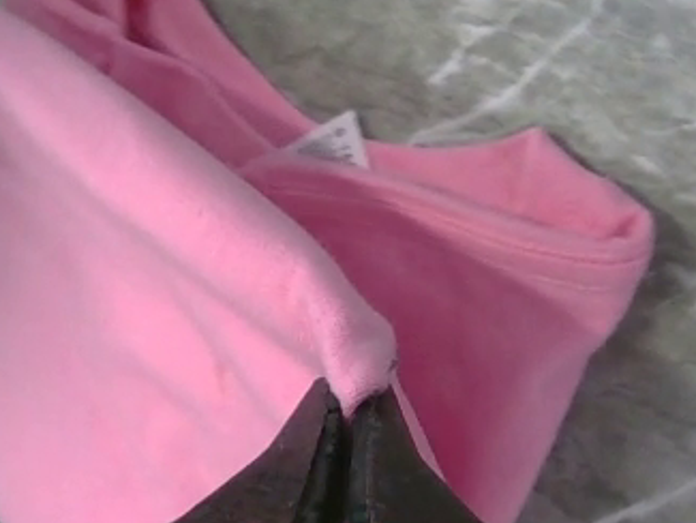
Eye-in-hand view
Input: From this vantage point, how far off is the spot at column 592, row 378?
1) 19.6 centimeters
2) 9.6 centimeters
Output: 1) 19.6 centimeters
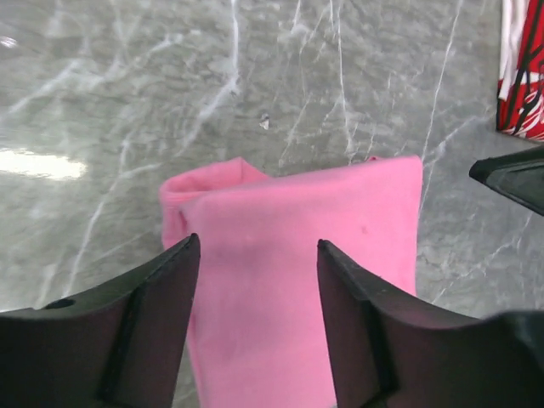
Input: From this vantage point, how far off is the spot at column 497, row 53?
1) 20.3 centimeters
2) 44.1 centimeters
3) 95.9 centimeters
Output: 2) 44.1 centimeters
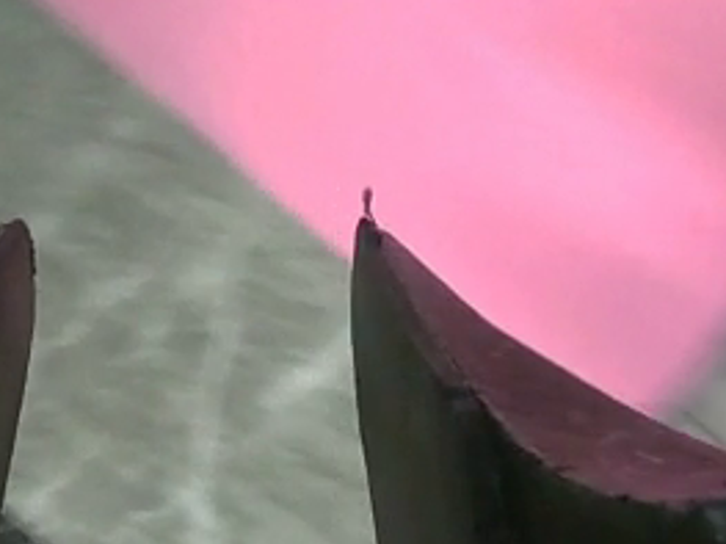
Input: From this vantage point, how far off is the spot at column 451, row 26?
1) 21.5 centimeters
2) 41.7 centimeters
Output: 1) 21.5 centimeters
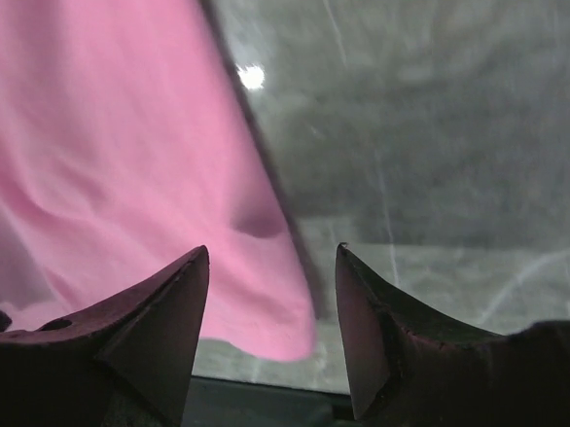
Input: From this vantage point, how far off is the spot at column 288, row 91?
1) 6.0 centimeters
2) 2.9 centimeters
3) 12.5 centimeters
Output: 3) 12.5 centimeters
